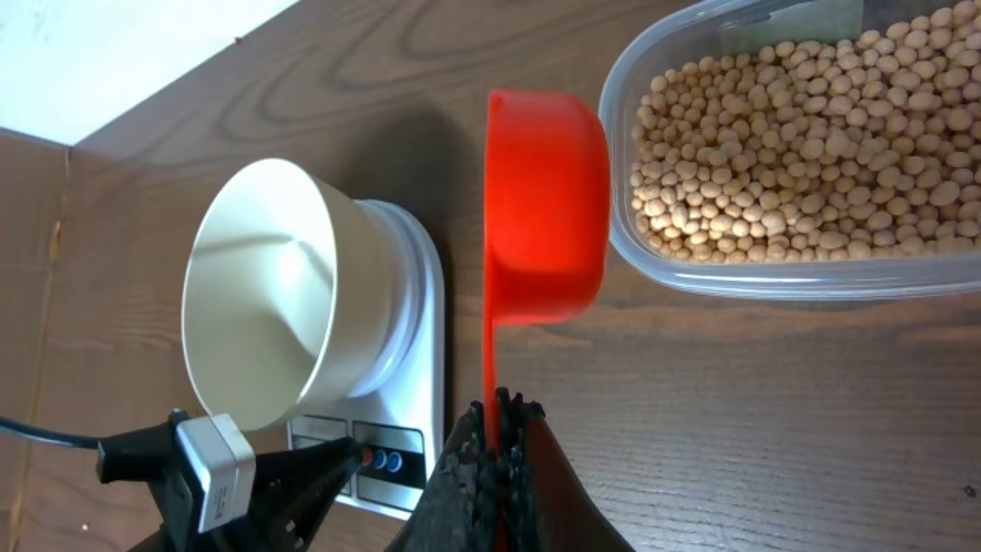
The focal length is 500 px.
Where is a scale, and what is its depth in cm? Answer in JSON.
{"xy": [390, 413], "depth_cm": 33.4}
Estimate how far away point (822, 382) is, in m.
0.22
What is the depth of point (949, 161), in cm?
17.1
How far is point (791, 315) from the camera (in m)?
0.23
